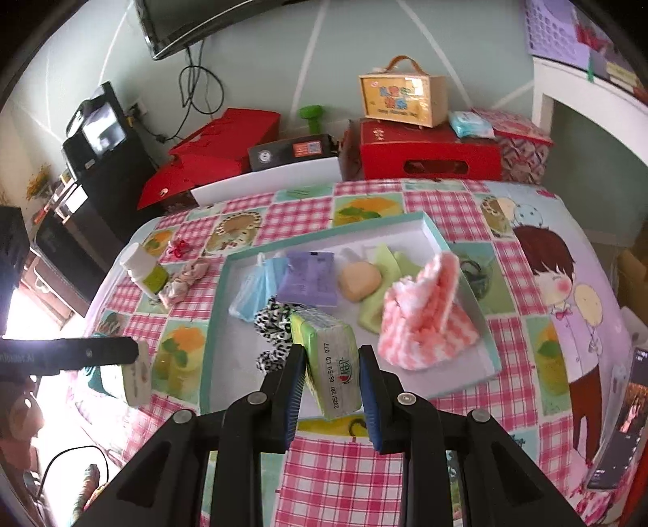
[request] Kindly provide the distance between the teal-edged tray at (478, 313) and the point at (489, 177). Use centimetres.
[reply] I get 42.3 centimetres.
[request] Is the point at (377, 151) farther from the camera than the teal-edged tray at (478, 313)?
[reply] Yes
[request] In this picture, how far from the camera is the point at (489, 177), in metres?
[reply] I'd estimate 0.446 metres.
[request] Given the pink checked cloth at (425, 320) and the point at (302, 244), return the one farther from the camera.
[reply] The point at (302, 244) is further away.
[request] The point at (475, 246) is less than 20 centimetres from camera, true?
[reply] No
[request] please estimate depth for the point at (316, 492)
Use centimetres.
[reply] I'd estimate 16.7 centimetres.
